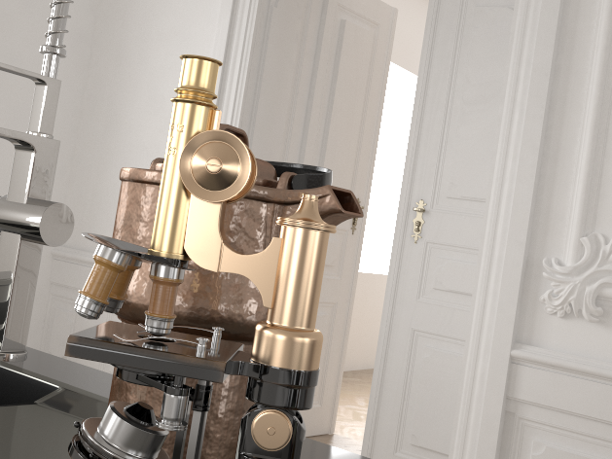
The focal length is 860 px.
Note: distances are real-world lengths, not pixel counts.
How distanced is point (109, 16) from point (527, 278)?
2.55 m

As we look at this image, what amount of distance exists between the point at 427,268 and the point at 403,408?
0.64m

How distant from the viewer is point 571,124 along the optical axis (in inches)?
121

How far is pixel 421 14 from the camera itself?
7510 millimetres

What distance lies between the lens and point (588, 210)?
3.00 metres

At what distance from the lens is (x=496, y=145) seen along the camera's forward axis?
10.5ft

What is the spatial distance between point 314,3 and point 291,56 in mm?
346

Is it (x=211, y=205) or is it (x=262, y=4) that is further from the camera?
(x=262, y=4)

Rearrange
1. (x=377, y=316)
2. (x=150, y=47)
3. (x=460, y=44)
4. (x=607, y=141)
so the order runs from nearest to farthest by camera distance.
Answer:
(x=607, y=141) < (x=460, y=44) < (x=150, y=47) < (x=377, y=316)

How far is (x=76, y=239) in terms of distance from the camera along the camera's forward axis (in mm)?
4352

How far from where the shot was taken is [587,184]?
2.99 meters

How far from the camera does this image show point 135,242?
666mm

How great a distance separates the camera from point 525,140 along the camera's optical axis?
122 inches

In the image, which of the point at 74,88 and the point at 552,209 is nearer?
the point at 552,209

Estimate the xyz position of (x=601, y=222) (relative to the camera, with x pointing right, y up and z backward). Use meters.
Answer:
(1.00, 0.03, -2.99)

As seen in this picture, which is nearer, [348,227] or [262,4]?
[262,4]

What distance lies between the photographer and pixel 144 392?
0.67 meters

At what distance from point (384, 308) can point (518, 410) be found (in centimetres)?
105

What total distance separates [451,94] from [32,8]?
2.05 metres

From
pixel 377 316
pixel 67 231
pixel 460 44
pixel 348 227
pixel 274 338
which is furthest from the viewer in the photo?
pixel 377 316

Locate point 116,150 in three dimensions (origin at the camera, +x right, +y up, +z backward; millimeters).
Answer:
(-952, 397, -4256)

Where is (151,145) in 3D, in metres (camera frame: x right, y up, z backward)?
(-0.75, 0.41, -4.13)

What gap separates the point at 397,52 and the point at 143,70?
11.4ft
